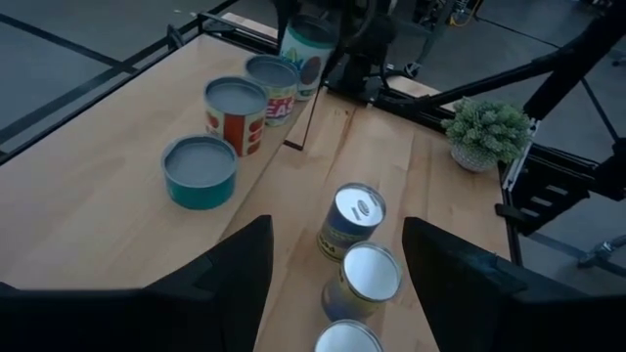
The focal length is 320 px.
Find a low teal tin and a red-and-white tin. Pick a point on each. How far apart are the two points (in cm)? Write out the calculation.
Low teal tin: at (200, 171), depth: about 28.0 cm
Red-and-white tin: at (235, 112), depth: about 30.0 cm
Gap across the image: about 6.2 cm
Depth gap = 30.0 - 28.0 = 2.0 cm
Total distance = sqrt(gap across the image^2 + depth gap^2) = sqrt(6.2^2 + 2.0^2) = 6.5 cm
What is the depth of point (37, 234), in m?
0.240
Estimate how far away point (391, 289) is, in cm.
33.8
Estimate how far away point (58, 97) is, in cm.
170.4
